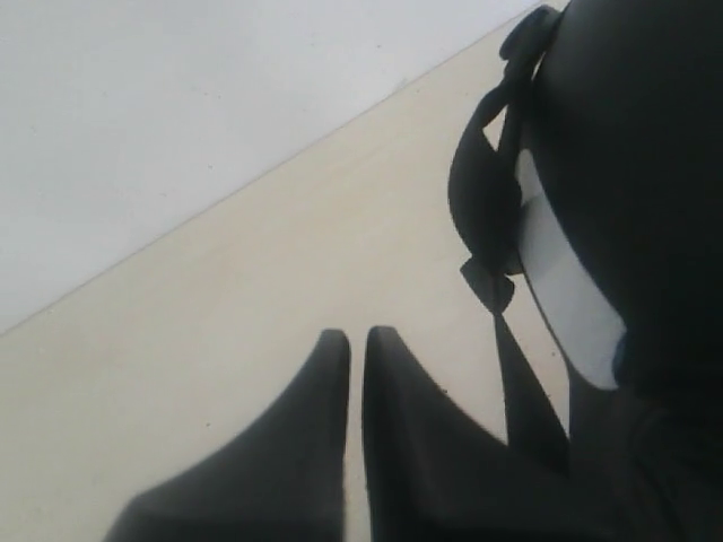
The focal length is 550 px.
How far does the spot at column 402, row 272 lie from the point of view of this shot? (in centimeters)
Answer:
50.9 cm
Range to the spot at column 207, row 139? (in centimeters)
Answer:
54.6 cm
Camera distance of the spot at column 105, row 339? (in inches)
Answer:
22.2 in
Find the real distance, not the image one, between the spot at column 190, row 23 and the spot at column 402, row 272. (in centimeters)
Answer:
27.5 cm
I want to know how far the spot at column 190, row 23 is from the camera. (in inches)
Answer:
17.7 in
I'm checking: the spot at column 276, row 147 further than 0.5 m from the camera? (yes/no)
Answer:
yes
